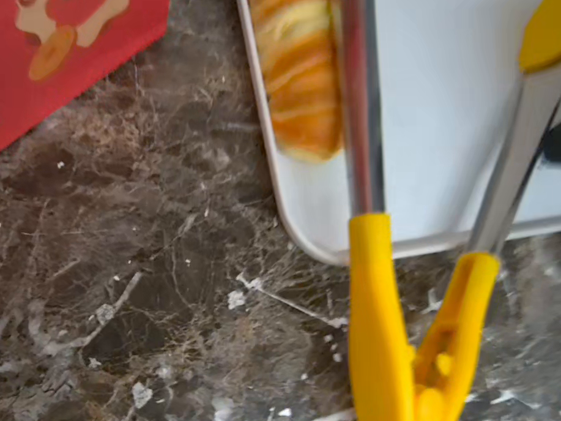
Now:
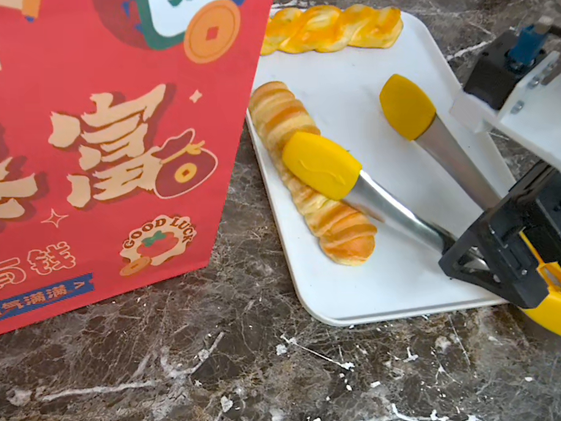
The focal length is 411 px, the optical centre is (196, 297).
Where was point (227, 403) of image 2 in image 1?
[143, 394]
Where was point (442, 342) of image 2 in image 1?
hidden
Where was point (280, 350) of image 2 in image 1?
[234, 300]
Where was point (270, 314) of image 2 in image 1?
[222, 238]
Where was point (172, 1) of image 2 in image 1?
out of view
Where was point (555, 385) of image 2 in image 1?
out of view
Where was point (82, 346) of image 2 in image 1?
out of view
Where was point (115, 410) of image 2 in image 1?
out of view
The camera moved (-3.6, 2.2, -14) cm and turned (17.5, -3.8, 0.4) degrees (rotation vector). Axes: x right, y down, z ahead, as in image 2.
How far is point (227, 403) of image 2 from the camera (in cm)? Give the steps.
In image 1: (143, 394)
Lens distortion: small, but non-square pixels can throw off triangulation
Estimated depth ≈ 31.1 cm
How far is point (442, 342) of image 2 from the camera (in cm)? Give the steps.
In image 1: hidden, so can't triangulate
Estimated depth ≈ 35.5 cm
